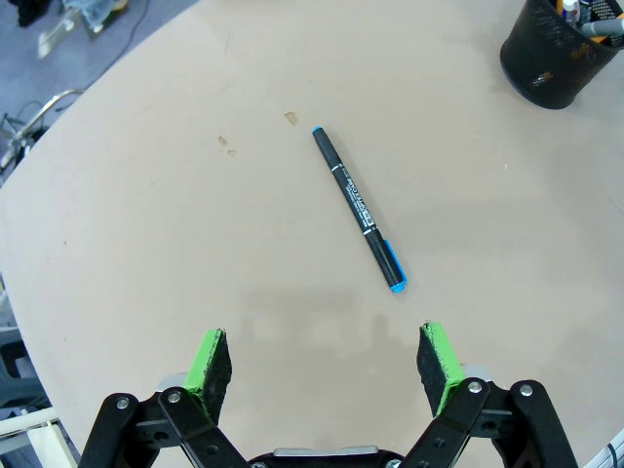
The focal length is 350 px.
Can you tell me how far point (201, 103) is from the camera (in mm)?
279

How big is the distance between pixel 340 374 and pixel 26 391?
1.36 m

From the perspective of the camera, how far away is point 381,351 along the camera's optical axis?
237 millimetres

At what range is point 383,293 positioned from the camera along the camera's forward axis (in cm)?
24.1

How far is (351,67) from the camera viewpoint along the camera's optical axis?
263 mm

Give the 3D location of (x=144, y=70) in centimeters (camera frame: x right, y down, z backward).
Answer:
(-16.4, -16.6, -29.3)

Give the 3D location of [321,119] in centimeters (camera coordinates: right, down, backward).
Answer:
(0.7, -9.2, -26.1)

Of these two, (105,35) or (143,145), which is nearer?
(143,145)

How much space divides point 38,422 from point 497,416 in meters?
1.17

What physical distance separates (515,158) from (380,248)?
0.425ft

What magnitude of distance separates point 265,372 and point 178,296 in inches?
3.55

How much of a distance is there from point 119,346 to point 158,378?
47 millimetres

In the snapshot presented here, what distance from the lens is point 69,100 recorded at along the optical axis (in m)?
1.38

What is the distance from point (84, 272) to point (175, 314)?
10.8 centimetres

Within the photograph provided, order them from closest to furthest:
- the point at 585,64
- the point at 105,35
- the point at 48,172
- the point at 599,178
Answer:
the point at 585,64 < the point at 599,178 < the point at 48,172 < the point at 105,35

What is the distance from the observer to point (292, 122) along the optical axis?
0.867ft

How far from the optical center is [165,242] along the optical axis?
270 millimetres

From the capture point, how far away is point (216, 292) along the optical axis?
259 mm

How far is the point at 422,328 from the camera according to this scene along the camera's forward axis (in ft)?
0.44

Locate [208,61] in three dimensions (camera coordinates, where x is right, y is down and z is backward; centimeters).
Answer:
(-9.4, -16.0, -28.3)

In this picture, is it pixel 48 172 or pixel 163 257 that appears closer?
pixel 163 257

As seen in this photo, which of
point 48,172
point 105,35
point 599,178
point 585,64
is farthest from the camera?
point 105,35

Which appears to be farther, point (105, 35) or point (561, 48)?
point (105, 35)
